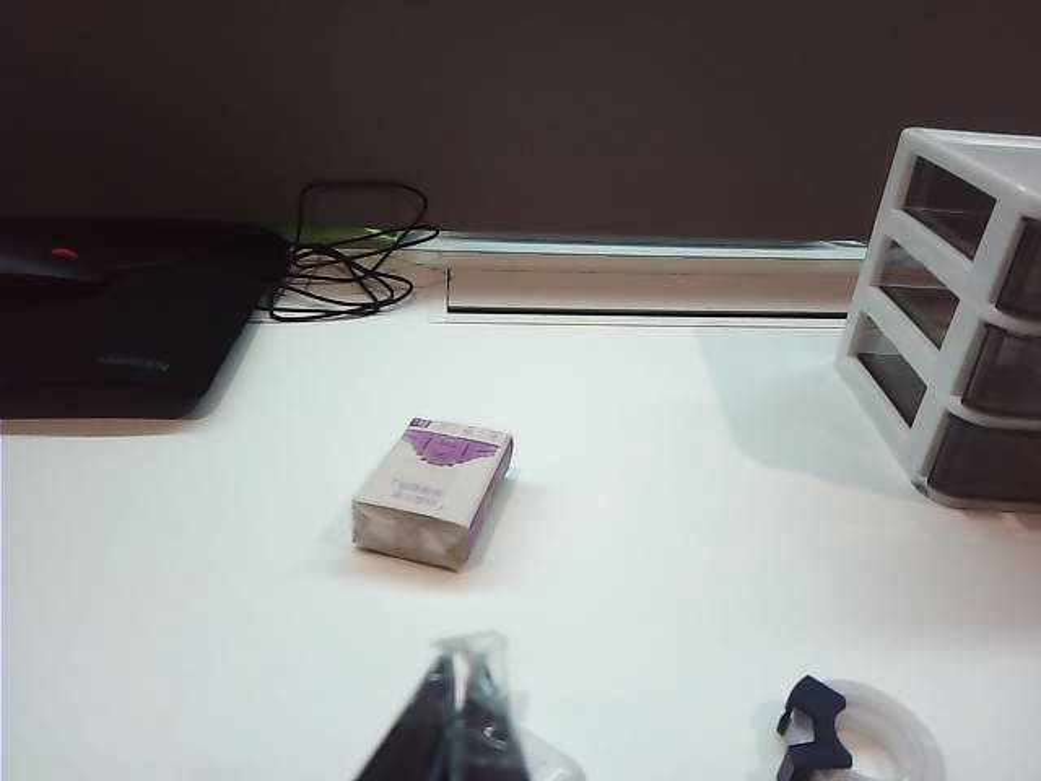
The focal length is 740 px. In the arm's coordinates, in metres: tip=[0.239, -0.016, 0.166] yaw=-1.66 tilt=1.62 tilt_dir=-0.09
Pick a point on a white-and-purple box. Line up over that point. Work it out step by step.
White-and-purple box: pixel (435, 490)
Going straight down, the gripper lands: below the picture
Offset right in the picture ≈ -0.034 m
Offset up in the picture ≈ 0.211 m
Picture right, in the arm's axes = (cos(yaw), sin(yaw)) = (cos(-1.66), sin(-1.66)) = (-0.089, -0.996)
Picture up, in the arm's axes = (-sin(yaw), cos(yaw)) = (0.996, -0.089)
Move = offset right * picture right + offset up * picture up = -0.034 * (-0.089, -0.996) + 0.211 * (0.996, -0.089) = (0.213, 0.015) m
Target = tip + move = (0.239, -0.016) + (0.213, 0.015) = (0.452, -0.001) m
Distance to move = sqrt(0.213^2 + 0.015^2) = 0.214 m
Lined up before moving (within 0.02 m)? 0.214 >= 0.02, so no
